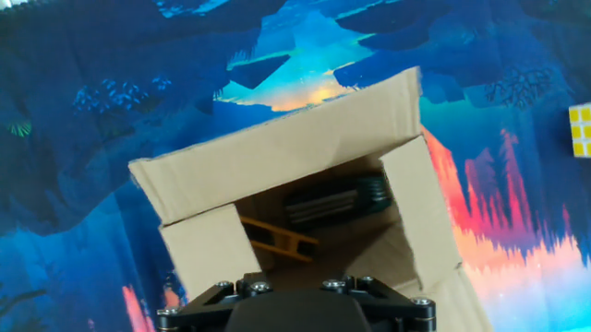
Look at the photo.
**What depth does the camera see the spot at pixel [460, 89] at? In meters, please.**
0.462 meters

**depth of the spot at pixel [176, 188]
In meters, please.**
0.294 meters

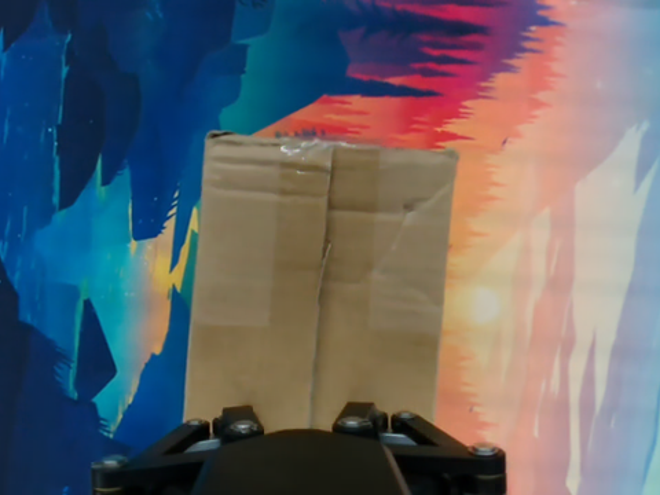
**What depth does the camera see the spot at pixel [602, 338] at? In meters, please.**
0.412 meters

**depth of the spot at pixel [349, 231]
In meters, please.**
0.266 meters

